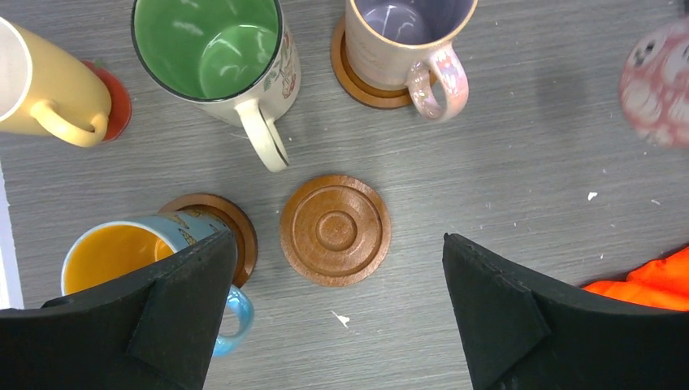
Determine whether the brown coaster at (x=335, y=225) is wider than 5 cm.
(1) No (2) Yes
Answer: 2
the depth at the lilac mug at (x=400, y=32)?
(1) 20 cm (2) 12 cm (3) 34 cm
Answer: 3
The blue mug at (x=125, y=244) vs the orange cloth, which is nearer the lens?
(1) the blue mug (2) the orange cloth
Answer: 1
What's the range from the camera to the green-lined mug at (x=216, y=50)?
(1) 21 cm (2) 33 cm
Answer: 2
